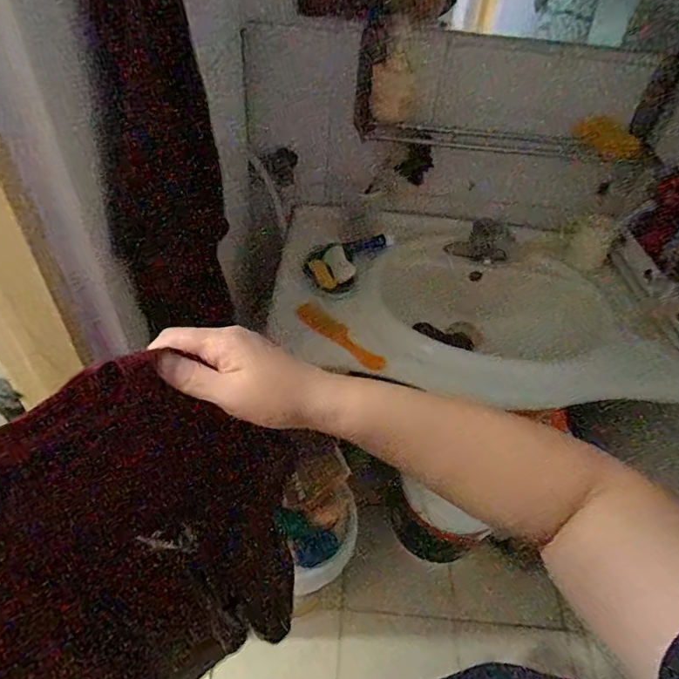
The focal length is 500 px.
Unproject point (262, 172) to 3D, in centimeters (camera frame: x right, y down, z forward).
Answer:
(-15.9, -34.9, 103.7)

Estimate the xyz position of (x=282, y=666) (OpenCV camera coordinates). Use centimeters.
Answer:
(-13.8, 79.7, 122.3)

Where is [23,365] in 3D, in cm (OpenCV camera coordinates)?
(-31.2, 2.6, 49.6)

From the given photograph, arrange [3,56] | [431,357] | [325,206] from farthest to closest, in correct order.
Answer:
[325,206] → [431,357] → [3,56]

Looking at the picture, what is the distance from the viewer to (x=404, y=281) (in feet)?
3.629

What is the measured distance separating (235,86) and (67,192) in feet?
2.199

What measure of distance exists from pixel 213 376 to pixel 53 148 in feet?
0.701

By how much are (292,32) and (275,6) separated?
0.156ft

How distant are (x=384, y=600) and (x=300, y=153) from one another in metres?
1.118

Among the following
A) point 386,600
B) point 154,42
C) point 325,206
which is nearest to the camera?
point 154,42

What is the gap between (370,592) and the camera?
1.314m

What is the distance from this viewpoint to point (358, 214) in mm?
1051

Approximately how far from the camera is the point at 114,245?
1.549ft

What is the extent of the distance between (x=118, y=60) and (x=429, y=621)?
4.454 feet

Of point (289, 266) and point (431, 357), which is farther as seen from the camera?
point (289, 266)

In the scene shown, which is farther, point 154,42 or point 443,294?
point 443,294

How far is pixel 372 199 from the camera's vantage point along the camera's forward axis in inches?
40.22

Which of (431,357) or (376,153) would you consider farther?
(376,153)

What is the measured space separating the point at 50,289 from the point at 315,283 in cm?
52.4

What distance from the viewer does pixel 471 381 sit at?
2.721 ft

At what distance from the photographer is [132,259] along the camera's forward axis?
0.492 meters

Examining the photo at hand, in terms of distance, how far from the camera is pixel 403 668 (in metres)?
1.253

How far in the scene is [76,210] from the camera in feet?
1.326
